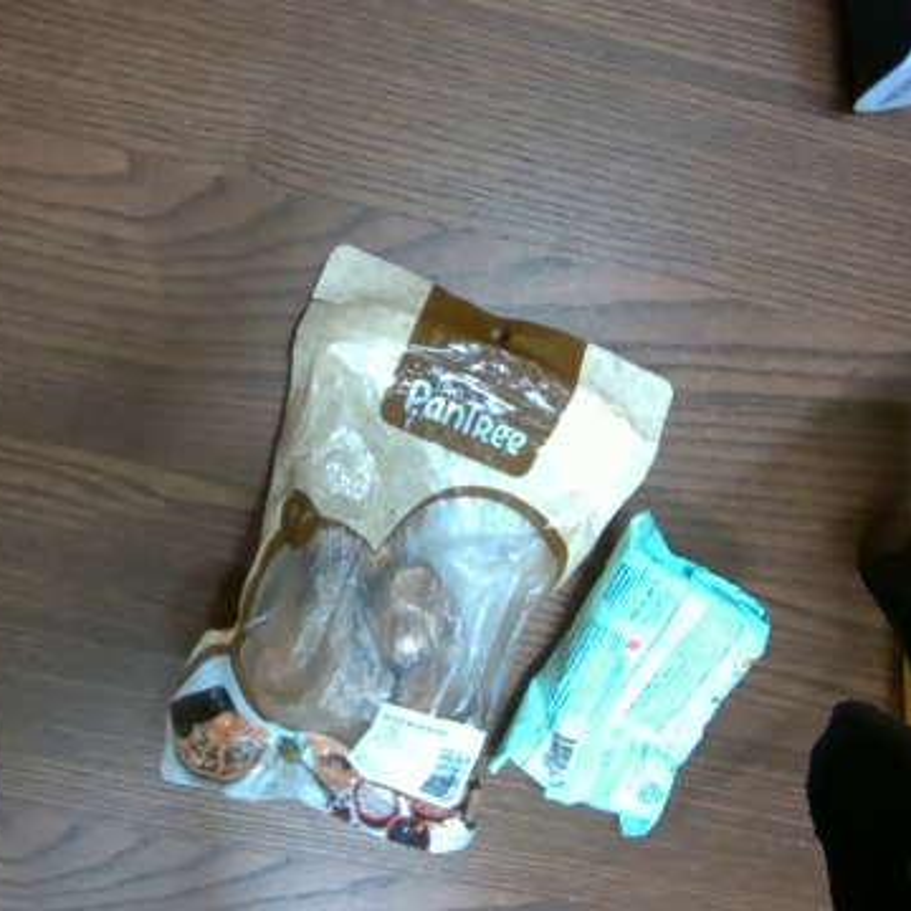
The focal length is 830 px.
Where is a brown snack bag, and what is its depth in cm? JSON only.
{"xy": [471, 426], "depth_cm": 33.7}
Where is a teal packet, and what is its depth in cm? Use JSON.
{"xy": [651, 659], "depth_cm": 33.9}
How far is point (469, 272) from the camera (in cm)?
34.7
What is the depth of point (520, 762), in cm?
34.9
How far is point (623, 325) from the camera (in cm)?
35.4
